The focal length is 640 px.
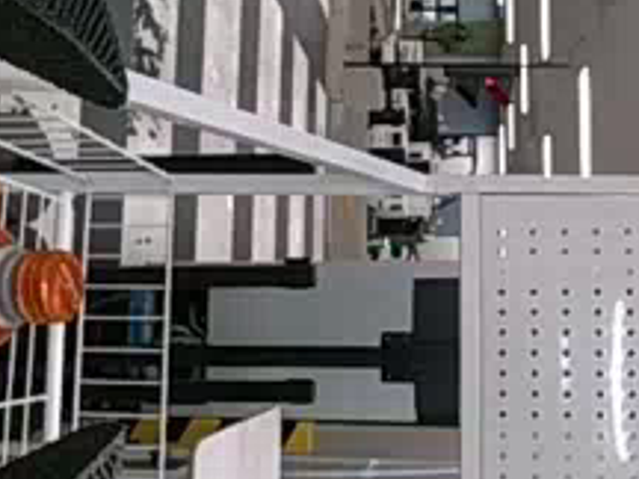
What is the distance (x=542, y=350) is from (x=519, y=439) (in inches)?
2.80

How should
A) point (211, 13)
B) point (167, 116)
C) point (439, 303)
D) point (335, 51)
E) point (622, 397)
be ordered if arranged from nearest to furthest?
point (167, 116) → point (622, 397) → point (439, 303) → point (211, 13) → point (335, 51)

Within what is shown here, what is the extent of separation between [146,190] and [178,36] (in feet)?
8.84

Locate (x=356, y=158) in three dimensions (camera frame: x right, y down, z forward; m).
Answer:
(0.027, -0.058, 0.458)

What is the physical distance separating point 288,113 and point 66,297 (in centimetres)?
478.7

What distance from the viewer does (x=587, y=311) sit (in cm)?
48.1

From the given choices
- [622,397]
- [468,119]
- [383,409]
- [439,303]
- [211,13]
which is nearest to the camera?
[622,397]

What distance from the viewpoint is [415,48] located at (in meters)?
7.84

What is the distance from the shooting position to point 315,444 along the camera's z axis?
2159mm

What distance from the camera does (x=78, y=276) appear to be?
34.7 cm

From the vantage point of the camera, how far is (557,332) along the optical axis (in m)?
0.48

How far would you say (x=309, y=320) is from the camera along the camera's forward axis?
220.3cm

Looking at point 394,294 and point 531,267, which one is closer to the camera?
point 531,267

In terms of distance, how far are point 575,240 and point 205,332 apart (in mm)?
1875

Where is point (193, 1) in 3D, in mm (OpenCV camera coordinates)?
(-606, -1163, 3241)

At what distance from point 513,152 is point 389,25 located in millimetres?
2024

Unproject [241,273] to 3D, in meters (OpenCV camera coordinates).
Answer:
(-0.205, 0.092, 1.742)

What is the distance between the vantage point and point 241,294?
89.57 inches

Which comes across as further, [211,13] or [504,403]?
[211,13]

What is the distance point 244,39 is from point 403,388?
2.67 meters

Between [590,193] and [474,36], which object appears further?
[474,36]

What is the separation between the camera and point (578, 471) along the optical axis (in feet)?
1.53

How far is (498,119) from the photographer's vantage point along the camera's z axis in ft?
23.86
